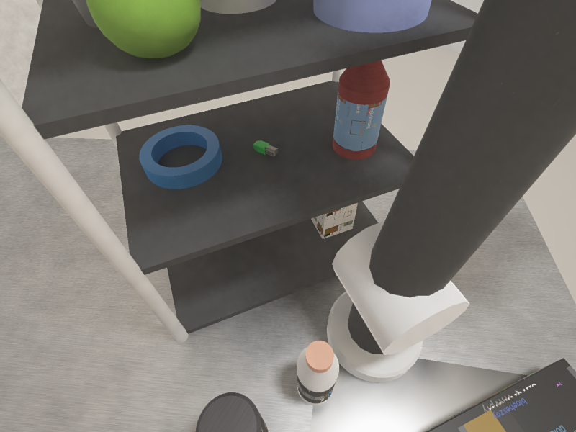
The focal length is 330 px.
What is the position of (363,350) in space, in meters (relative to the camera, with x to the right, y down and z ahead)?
(0.105, 0.186, 0.454)

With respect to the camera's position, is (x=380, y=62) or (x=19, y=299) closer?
(x=380, y=62)

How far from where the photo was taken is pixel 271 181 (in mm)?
438

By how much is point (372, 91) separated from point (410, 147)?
1648 millimetres

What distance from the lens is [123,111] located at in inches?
9.00

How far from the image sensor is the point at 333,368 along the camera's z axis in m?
0.365

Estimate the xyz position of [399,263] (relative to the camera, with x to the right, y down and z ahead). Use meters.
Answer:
(0.101, 0.043, 0.295)

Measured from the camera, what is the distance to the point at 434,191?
23.3 cm

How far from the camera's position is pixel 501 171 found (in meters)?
0.198

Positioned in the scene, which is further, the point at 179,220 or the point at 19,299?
the point at 19,299

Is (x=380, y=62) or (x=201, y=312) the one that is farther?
(x=201, y=312)

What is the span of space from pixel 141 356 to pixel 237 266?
196mm

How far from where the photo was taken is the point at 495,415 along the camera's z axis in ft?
1.266

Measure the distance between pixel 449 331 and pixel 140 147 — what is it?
1.789 ft

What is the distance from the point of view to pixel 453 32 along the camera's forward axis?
28.7 centimetres

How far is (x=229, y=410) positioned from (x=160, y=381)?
0.183m

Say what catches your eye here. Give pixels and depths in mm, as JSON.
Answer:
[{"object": "bottle", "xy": [360, 109], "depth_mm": 401}, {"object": "plug", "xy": [265, 148], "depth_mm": 466}]

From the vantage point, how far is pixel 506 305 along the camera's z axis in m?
0.526
